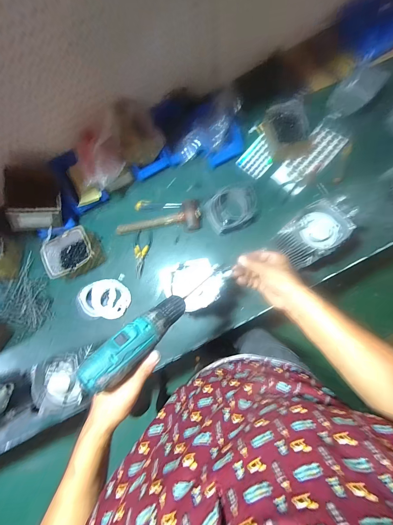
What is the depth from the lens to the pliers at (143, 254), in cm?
77.9
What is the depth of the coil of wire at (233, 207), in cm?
74.3
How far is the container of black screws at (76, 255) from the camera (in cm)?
75.6
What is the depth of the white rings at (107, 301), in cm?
75.7
